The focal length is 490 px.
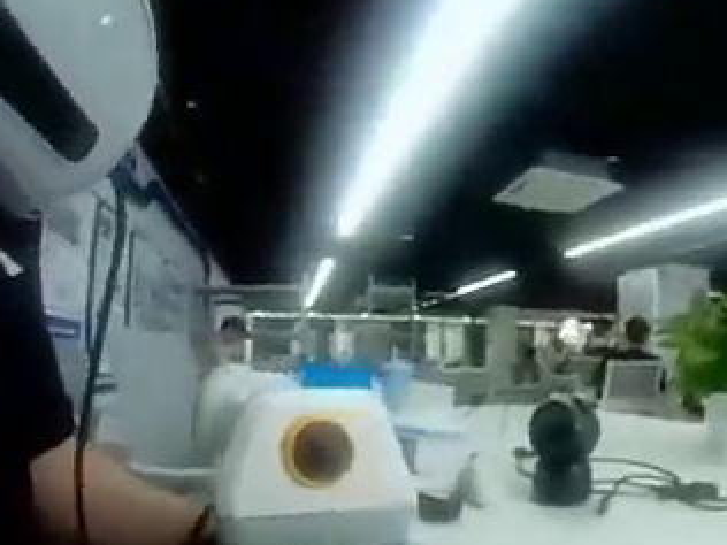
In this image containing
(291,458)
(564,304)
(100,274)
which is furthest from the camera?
(564,304)

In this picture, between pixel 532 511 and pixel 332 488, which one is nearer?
pixel 332 488

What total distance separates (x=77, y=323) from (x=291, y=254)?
358.1 cm

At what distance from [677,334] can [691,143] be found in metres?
2.920

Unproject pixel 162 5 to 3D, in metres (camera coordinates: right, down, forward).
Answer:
(-1.076, -1.424, 2.114)

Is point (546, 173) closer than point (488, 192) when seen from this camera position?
Yes

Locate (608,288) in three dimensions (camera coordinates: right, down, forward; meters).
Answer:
(2.670, 0.111, 4.865)

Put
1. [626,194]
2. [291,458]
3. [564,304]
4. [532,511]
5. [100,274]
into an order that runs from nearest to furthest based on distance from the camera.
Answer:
1. [291,458]
2. [532,511]
3. [100,274]
4. [626,194]
5. [564,304]

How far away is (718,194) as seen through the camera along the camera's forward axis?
124.41 inches

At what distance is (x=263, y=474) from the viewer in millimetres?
161

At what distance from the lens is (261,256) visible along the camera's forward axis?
227.87 inches

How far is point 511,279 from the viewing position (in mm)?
5291

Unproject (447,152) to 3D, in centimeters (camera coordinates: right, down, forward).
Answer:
(63.1, -94.8, 369.3)

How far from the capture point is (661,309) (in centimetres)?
397.6

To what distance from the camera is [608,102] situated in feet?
8.811

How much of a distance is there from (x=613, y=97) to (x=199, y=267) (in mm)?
4220

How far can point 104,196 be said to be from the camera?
8.744 feet

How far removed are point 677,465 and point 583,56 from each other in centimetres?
239.5

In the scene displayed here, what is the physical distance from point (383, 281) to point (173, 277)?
2.453 meters

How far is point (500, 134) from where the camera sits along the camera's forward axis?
3316 millimetres

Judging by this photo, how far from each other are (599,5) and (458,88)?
3.597 feet

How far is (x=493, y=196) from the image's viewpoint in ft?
14.020

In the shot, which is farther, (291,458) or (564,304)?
(564,304)
